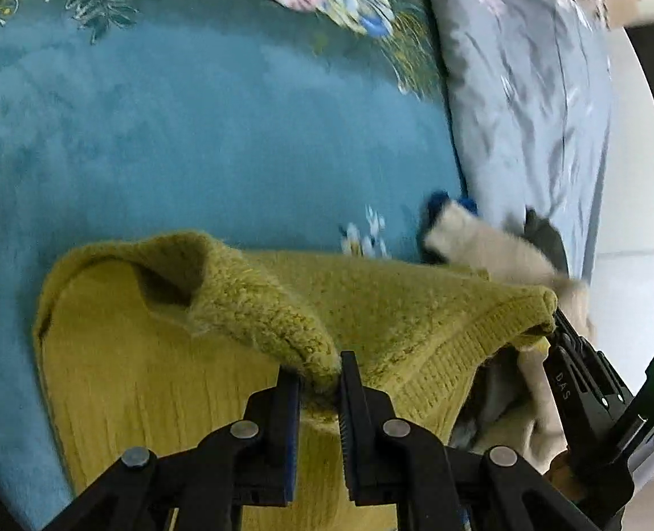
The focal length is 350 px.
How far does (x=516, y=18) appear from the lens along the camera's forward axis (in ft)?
1.881

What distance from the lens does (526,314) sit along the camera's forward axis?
16.9 centimetres

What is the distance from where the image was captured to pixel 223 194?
0.281 meters

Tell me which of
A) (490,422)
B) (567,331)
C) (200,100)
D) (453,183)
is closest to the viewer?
(567,331)

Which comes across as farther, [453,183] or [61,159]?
[453,183]

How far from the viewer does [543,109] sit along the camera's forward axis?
1.976ft

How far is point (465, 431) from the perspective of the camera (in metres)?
0.448

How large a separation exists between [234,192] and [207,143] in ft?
0.161

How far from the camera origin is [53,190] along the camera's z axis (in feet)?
0.616

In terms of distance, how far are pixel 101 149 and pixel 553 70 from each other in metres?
0.844

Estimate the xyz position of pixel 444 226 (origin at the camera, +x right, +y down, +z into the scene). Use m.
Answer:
(0.151, -0.050, 0.433)

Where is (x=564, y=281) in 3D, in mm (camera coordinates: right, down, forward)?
(298, 19, 366)

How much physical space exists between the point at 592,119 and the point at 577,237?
1.204ft

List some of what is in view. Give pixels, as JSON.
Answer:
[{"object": "olive sweater", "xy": [179, 370]}]

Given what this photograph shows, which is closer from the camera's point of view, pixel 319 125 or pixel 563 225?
pixel 319 125

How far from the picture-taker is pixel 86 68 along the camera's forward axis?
19.7cm

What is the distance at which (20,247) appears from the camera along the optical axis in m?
0.170

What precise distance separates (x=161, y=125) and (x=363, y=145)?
0.239 metres
